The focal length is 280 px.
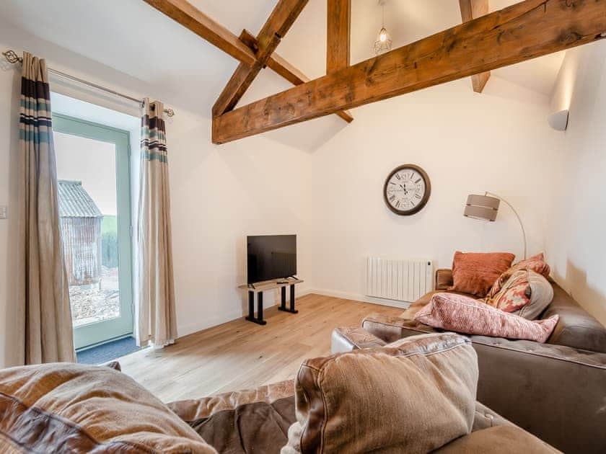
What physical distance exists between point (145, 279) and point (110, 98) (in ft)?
5.44

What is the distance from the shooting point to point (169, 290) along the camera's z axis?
108 inches

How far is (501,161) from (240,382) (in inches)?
149

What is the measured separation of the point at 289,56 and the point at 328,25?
937mm

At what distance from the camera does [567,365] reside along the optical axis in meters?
1.15

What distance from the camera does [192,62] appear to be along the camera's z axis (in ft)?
8.95

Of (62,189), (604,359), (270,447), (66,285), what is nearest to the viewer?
(270,447)

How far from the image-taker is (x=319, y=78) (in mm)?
2357

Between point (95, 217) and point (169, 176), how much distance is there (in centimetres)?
79

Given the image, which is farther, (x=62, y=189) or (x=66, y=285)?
(x=62, y=189)

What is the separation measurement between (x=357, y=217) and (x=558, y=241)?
2435mm

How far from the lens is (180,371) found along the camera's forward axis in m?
2.35

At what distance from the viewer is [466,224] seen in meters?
3.64

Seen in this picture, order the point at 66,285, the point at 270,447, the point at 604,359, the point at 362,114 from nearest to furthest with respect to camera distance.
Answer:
the point at 270,447, the point at 604,359, the point at 66,285, the point at 362,114

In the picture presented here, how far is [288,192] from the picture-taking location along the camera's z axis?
4516 millimetres

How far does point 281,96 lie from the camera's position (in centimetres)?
261

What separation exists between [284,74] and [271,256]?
2.24 metres

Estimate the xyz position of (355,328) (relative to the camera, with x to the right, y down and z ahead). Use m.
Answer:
(0.26, 0.51, 1.40)

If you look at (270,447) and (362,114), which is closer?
(270,447)

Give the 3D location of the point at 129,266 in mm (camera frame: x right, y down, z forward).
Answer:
(-1859, 421, 2984)

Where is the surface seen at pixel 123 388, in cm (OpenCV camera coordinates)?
(-39, 35, 60)

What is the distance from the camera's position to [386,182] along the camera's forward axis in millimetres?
4172

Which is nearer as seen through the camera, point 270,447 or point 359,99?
point 270,447
